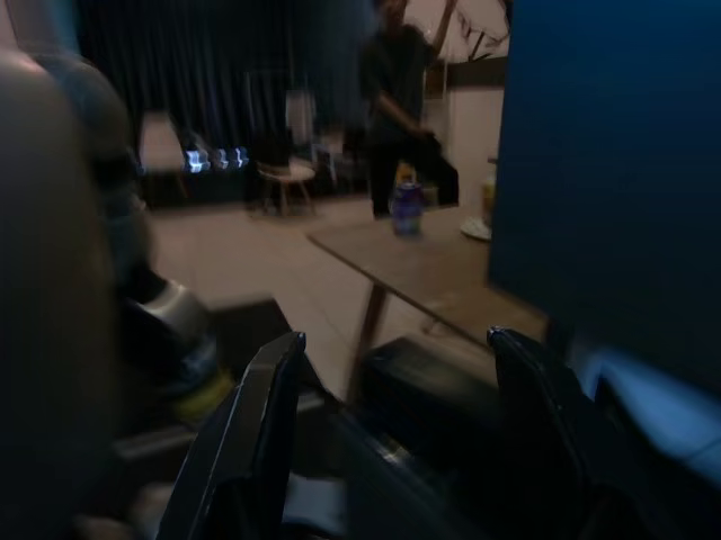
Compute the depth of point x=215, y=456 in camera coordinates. 0.071 metres.
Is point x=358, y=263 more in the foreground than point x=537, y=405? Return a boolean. False
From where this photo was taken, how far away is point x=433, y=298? 0.848 metres.
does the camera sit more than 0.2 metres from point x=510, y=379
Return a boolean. False
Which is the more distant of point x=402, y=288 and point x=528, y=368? Point x=402, y=288.
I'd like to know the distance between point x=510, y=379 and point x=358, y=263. 0.958 metres.
